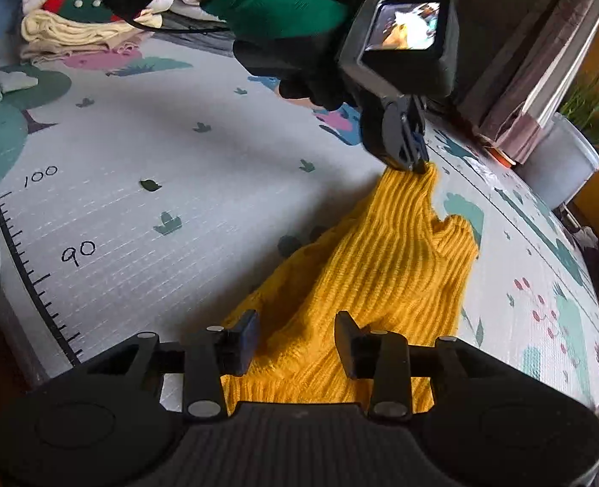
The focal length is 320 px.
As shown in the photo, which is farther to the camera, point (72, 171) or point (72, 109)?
point (72, 109)

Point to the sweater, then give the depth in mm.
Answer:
[386, 262], 221 mm

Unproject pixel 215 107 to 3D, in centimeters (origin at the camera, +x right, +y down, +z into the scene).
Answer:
(-11.0, -17.9, 37.8)

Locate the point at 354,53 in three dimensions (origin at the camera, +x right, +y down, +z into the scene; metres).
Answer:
(0.031, -0.108, 0.155)

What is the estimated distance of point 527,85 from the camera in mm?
585

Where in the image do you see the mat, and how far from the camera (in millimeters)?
(131, 167), 248 millimeters

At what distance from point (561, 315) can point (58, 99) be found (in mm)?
863

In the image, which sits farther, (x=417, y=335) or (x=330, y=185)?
(x=330, y=185)

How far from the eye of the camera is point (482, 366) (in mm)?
68

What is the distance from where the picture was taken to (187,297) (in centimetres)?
19.6

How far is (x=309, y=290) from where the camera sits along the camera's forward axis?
21.3 cm

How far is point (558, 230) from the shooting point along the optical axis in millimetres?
871

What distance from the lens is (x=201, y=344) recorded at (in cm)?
8.7

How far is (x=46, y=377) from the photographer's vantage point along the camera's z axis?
0.396ft

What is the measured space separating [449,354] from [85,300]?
19.3 cm

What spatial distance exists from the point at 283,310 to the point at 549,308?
51.4 cm

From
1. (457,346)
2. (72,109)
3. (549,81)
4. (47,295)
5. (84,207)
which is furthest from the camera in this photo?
(549,81)

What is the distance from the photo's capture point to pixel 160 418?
0.163ft

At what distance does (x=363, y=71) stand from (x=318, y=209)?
17.1cm
